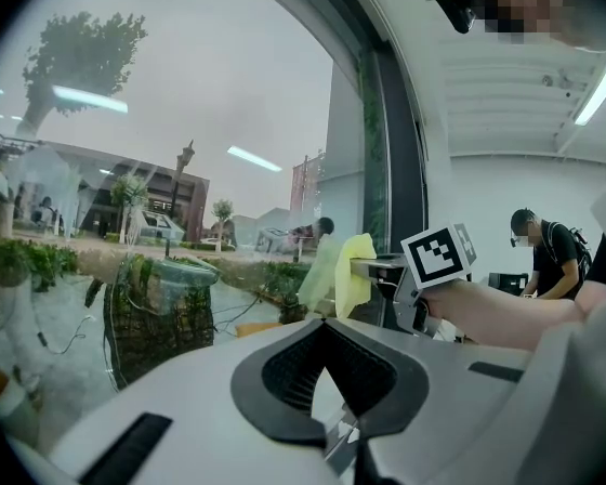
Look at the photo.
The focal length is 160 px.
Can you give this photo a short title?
Gripper camera beside a large window
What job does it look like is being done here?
Wiping a window with a cloth
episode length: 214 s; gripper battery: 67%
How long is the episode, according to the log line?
214 s
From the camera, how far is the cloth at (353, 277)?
about 0.284 metres
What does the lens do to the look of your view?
The wide-angle lens bends straight lines into curves and darkens the corners.
